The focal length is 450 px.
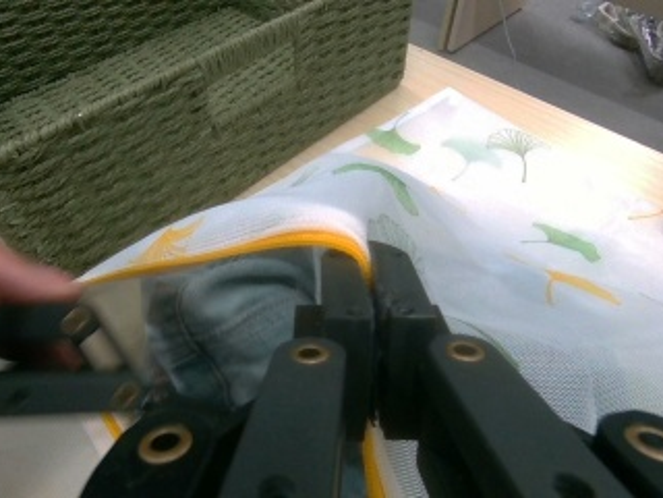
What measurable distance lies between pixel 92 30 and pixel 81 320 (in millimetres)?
432

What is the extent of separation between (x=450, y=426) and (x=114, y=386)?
0.105 meters

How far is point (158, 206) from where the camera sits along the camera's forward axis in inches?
12.17

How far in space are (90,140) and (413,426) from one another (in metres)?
0.242

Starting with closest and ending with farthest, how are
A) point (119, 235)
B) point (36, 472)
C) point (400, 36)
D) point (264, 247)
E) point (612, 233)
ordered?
point (264, 247) < point (36, 472) < point (119, 235) < point (612, 233) < point (400, 36)

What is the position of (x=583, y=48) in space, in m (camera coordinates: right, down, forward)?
(1.005, -0.800, 1.812)

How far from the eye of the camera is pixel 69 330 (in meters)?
0.133

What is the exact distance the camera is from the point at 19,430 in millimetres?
251

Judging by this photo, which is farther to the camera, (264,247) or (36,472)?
(36,472)

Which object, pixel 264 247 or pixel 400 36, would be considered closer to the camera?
pixel 264 247

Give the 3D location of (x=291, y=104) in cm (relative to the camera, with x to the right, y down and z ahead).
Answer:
(-3.2, -11.5, 36.0)

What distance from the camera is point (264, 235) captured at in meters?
0.130

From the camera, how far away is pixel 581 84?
5.450 feet

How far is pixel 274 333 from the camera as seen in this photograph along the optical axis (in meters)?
0.132

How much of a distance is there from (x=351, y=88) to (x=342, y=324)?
36.6 cm

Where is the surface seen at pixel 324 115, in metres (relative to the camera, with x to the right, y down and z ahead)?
(-0.007, -0.119, 0.400)

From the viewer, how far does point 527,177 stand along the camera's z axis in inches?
15.30

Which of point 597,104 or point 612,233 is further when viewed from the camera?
point 597,104

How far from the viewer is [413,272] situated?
96 mm

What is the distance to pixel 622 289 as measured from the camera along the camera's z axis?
0.317m

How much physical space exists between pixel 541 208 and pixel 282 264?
0.976 feet

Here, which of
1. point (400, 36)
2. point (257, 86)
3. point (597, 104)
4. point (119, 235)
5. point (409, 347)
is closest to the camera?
point (409, 347)

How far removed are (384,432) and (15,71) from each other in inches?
19.65
